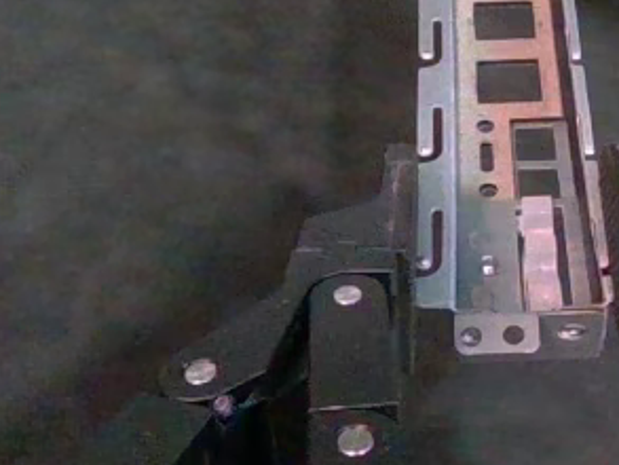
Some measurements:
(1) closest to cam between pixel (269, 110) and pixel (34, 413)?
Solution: Pixel (34, 413) is closest.
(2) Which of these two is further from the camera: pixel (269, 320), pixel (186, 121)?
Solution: My answer is pixel (186, 121).
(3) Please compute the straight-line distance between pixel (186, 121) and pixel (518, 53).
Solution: About 68 millimetres, straight-line.
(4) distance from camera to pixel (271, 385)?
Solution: About 116 millimetres from the camera.
